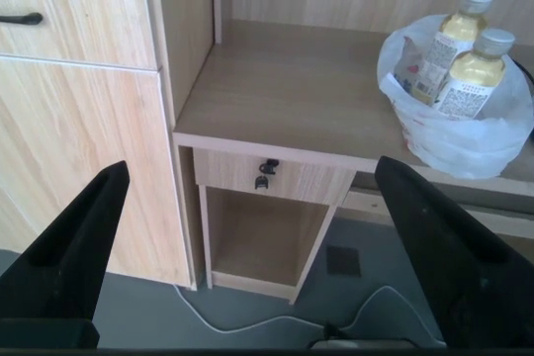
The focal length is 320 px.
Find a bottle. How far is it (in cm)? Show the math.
Position in the image: (479, 68)
Edge pixels: (455, 59), (496, 86)
Apparent size = √((496 - 455)² + (86 - 59)²) = 49 px
True size ≈ 6.0 cm
Depth = focal length × true size / apparent size = 320 × 6.0 / 49 = 39.2 cm
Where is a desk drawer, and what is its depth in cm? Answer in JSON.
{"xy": [303, 182], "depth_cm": 56.5}
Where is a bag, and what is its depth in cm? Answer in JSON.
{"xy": [468, 148], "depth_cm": 42.9}
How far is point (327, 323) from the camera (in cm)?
93.3
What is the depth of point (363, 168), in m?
0.497
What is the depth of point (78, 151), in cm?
57.8
